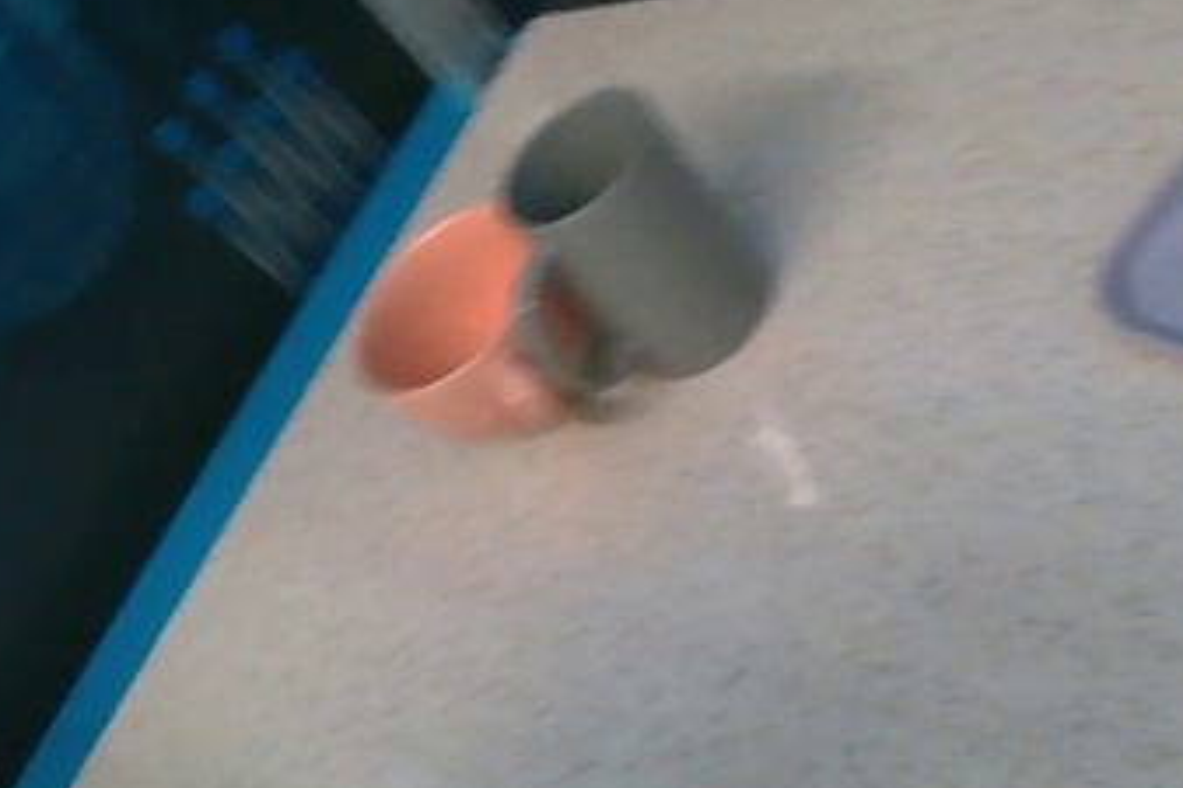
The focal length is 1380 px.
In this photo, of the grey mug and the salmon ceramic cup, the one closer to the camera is the grey mug.
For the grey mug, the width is 105 mm.
